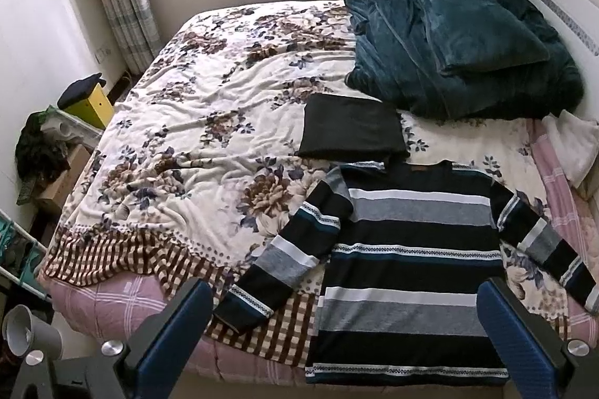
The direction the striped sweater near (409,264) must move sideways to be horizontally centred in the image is left.
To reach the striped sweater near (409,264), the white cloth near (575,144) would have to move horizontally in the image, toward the left.
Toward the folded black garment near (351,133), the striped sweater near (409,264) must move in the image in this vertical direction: up.
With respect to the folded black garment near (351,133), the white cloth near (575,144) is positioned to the right in the frame.
